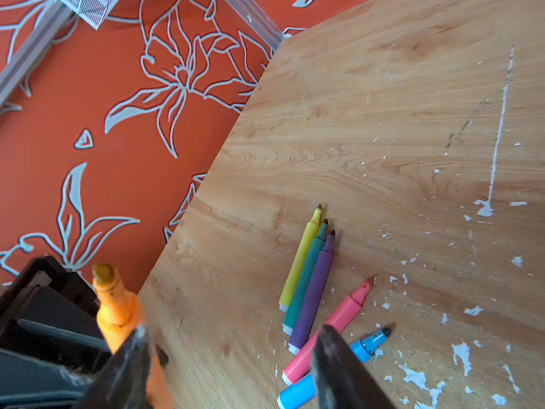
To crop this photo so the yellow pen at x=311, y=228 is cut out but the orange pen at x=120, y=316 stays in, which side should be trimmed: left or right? right
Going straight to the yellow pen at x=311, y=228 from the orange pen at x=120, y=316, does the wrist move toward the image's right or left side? right
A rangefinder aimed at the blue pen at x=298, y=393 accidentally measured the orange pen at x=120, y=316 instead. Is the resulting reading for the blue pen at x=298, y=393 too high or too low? too low
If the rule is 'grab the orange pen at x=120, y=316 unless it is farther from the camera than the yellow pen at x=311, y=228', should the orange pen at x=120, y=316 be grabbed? yes
